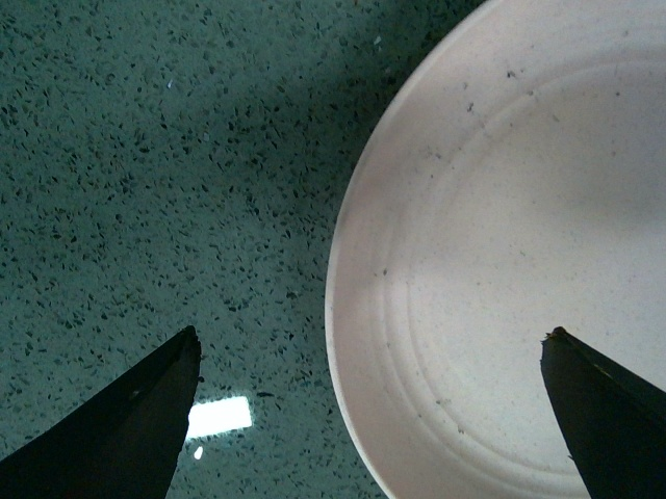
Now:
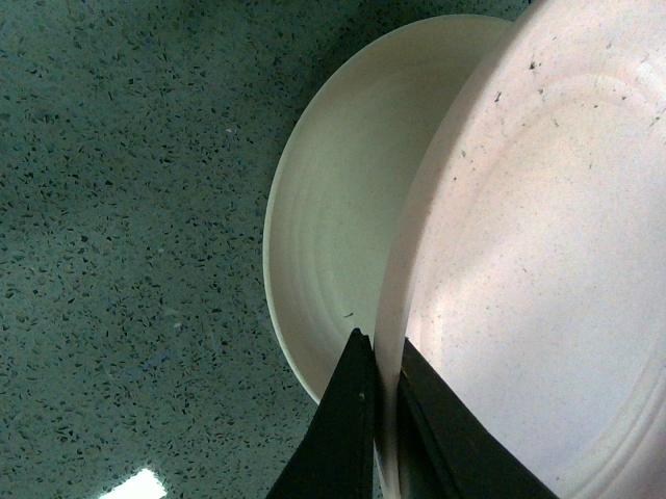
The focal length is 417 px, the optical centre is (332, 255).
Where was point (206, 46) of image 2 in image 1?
out of view
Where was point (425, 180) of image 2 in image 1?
moved
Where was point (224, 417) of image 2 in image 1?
out of view
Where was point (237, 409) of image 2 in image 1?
out of view
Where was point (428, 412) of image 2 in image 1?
on the gripper
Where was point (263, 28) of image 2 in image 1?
out of view
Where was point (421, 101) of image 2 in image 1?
out of view
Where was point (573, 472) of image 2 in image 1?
out of view
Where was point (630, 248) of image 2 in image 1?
out of view
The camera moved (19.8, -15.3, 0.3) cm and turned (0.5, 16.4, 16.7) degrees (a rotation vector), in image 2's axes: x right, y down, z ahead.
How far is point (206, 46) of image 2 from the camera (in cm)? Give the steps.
Same point in image 1: out of view, so can't triangulate
Depth: about 18.2 cm
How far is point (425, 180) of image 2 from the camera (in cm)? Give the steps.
Same point in image 1: it moved, so can't triangulate
Depth: about 8.0 cm
